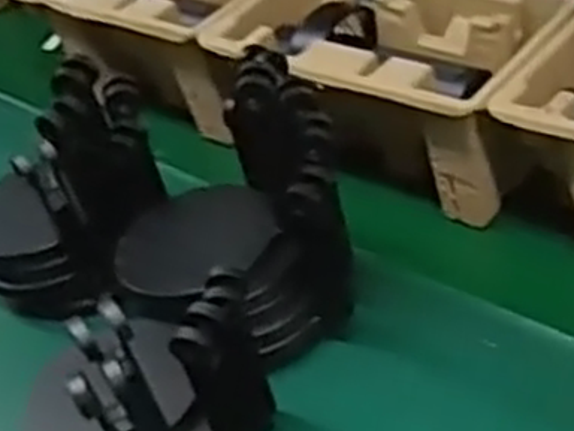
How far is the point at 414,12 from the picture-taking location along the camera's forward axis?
2.330 feet

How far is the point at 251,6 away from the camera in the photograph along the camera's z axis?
745 millimetres

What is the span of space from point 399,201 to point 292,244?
16.5cm

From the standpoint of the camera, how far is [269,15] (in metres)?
0.747

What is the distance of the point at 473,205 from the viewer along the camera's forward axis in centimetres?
67.2

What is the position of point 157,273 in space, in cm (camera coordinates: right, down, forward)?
(-7.5, 3.4, 63.2)

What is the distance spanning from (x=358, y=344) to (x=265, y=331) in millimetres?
58

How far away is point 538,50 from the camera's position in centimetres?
62.5

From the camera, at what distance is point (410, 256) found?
74.6cm

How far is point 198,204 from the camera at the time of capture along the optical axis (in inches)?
26.29

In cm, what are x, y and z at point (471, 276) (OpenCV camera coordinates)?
(13.3, 4.3, 73.2)

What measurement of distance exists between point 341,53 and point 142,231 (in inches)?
6.65

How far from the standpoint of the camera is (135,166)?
67.8 centimetres

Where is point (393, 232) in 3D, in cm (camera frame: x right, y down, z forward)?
(7.8, 1.2, 74.5)

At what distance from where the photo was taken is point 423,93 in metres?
0.624

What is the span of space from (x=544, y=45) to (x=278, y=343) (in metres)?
0.243
